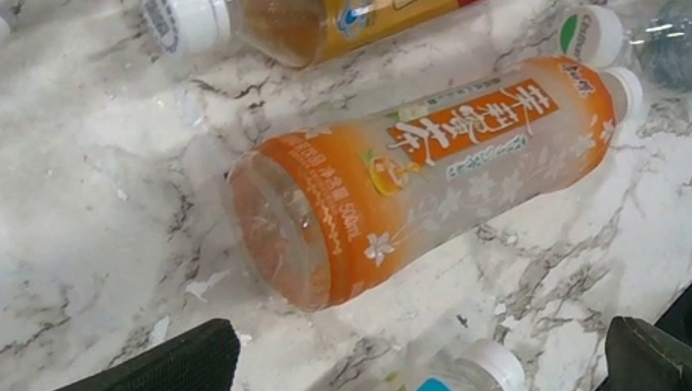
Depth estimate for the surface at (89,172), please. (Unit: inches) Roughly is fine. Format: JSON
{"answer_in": 10}
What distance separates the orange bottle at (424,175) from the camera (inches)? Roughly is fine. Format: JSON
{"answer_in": 9}
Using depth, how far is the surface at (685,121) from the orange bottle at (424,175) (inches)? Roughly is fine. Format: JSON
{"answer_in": 11}
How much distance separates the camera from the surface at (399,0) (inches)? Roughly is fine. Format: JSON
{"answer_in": 10}
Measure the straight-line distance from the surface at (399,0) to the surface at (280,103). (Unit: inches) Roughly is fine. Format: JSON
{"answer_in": 3}
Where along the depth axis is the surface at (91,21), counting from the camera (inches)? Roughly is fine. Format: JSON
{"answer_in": 10}
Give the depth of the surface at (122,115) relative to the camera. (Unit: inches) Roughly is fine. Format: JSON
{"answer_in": 10}
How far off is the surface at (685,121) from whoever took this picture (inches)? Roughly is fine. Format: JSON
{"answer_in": 17}
